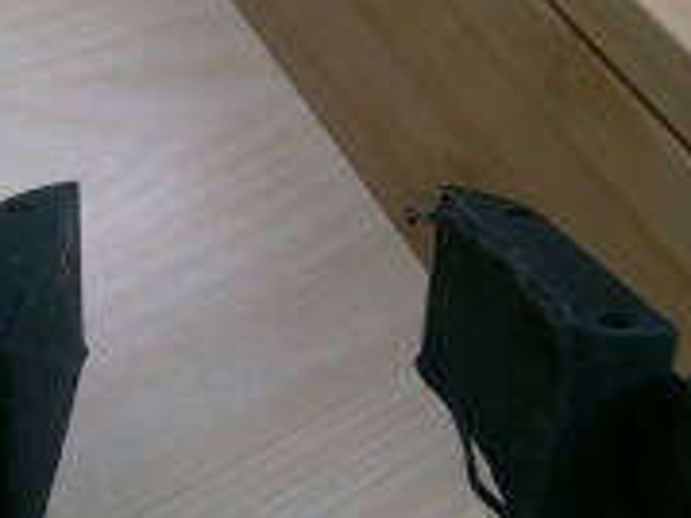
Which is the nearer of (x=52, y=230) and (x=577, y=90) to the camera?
(x=52, y=230)

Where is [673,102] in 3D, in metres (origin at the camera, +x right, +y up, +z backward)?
(0.049, 0.024, -0.139)

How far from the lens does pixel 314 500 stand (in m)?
0.172

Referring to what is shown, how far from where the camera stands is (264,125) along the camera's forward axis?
8.40 inches

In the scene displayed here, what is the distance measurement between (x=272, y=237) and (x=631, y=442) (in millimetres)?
126

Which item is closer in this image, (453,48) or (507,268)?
(507,268)

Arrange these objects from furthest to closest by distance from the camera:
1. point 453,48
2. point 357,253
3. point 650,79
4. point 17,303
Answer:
point 357,253
point 453,48
point 650,79
point 17,303

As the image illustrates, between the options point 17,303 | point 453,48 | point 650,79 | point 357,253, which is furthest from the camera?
point 357,253

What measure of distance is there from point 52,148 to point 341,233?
0.238 ft

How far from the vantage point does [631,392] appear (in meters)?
0.080

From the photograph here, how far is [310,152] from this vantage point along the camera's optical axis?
214 mm

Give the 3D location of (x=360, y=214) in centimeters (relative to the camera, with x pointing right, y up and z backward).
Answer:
(0.3, 1.1, -20.9)

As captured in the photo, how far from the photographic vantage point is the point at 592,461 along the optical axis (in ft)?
0.270

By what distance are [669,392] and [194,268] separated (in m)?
0.125

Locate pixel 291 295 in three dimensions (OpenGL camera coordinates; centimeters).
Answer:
(-1.3, -0.8, -19.2)

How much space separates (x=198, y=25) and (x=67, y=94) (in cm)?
4.4

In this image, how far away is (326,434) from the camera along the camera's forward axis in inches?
7.05

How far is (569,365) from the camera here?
0.080 meters

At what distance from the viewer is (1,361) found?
0.069 metres

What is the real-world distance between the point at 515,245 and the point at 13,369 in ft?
0.171

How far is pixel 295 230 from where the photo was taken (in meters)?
0.201

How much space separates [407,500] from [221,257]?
0.065 metres

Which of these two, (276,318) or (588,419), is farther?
(276,318)
